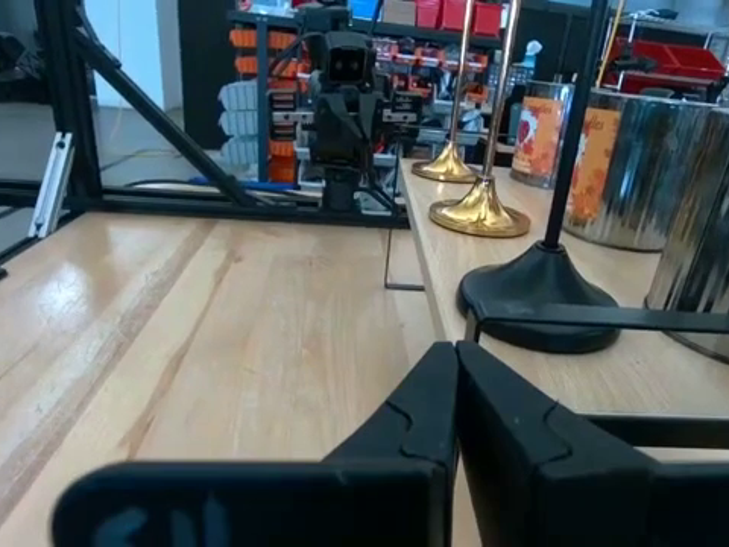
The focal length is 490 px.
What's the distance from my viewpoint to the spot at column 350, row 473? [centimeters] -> Roughly 3.4 cm
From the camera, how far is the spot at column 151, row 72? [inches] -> Roughly 150.8 in
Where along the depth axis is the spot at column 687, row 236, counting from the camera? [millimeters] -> Roughly 189 mm
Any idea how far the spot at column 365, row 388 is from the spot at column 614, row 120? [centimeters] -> Roughly 26.2 cm
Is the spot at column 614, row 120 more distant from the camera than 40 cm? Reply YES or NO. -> NO
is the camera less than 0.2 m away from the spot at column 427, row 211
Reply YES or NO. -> NO
